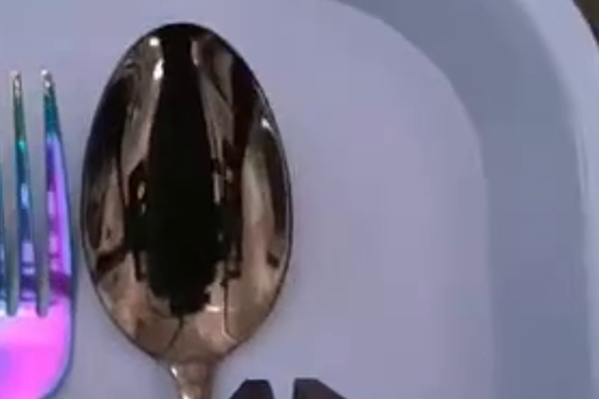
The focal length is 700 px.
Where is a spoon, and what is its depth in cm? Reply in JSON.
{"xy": [184, 171], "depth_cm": 14.1}
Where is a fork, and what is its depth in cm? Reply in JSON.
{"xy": [7, 229], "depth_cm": 15.3}
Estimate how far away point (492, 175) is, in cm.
14.8
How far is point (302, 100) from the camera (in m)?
0.162
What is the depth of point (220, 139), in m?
0.142
